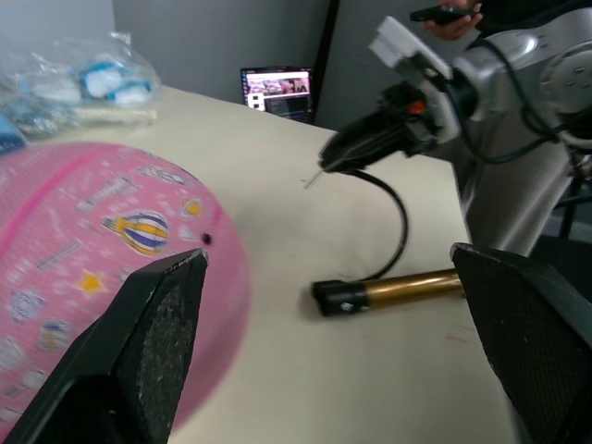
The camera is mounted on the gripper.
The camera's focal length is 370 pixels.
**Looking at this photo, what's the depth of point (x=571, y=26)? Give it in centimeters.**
27.9

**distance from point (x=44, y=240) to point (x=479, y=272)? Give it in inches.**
5.5

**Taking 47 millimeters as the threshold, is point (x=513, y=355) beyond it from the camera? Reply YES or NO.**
YES.

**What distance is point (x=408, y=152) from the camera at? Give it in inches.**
12.3

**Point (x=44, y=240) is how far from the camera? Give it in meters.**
0.129

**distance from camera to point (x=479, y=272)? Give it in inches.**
3.5

